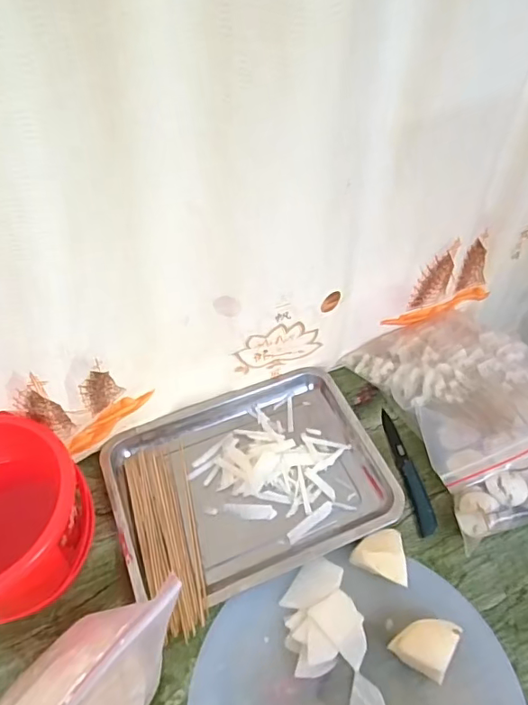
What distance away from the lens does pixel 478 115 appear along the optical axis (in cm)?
55.8

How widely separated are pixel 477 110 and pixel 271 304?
0.305m

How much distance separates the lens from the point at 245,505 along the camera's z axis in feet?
2.270

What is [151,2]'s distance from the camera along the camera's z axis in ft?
1.196

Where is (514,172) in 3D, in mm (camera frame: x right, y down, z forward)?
(317, -227, 661)

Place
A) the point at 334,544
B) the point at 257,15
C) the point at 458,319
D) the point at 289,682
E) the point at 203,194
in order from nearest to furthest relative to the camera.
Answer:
the point at 257,15
the point at 203,194
the point at 289,682
the point at 334,544
the point at 458,319

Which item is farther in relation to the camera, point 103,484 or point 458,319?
point 458,319

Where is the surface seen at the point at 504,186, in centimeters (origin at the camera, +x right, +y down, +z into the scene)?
(31.1, -21.5, 67.6)

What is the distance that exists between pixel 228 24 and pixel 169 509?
549 mm

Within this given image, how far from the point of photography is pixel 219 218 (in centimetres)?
52.5

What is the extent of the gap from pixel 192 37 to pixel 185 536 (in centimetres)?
54.4

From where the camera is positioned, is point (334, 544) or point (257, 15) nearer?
point (257, 15)

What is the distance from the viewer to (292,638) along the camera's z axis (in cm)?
59.1

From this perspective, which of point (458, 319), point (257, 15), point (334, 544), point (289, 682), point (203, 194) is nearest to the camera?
point (257, 15)

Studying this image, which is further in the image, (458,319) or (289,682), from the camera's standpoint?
(458,319)

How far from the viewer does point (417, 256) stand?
2.378 feet

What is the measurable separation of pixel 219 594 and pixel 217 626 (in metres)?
0.033

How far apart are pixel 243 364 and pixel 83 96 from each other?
440 mm

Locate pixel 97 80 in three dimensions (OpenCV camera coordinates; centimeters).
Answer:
(-11.8, -19.3, 37.1)

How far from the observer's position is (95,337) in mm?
563

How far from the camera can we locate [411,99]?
1.701ft

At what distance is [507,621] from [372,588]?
0.523ft

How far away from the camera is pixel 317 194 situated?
539 millimetres
